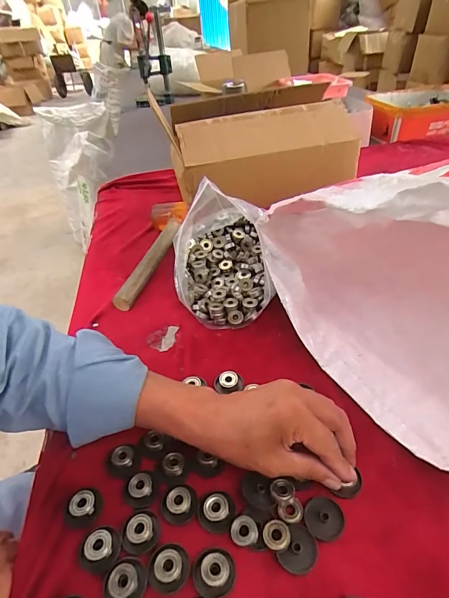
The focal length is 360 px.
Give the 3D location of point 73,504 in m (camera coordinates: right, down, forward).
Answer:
(-0.132, 0.180, 0.314)

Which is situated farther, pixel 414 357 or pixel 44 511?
pixel 414 357

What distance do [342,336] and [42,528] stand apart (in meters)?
0.373

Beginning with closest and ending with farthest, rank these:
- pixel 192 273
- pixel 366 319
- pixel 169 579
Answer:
pixel 169 579
pixel 366 319
pixel 192 273

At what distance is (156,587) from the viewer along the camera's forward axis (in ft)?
0.909

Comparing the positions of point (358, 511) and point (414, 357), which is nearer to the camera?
point (358, 511)

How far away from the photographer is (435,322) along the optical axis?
46.7cm

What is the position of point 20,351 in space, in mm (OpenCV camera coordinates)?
(-186, 48, 326)

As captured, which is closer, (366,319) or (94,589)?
(94,589)

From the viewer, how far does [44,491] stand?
0.337m

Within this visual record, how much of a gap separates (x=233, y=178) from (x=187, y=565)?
67.5 cm

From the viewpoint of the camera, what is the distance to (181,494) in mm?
317

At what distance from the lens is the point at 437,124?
3.431ft

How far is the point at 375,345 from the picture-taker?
445 millimetres

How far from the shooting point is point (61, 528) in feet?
1.024

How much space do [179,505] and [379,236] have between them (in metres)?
0.551

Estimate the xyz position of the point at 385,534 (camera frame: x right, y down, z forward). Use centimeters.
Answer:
(13.0, 19.1, 29.0)

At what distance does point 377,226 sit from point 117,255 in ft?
1.564

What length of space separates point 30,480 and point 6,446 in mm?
861

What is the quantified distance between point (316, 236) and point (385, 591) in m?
0.426

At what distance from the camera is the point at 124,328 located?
1.700 feet

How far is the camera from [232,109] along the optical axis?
0.794 meters

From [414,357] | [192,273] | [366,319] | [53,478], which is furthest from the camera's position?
[192,273]
